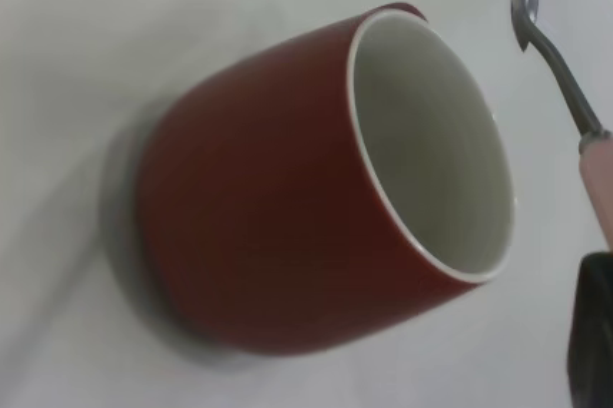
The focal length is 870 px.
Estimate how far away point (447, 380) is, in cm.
36.2
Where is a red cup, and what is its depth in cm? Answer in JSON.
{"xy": [327, 181], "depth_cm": 21.7}
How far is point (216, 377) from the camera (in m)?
0.270
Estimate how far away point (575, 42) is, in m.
0.619
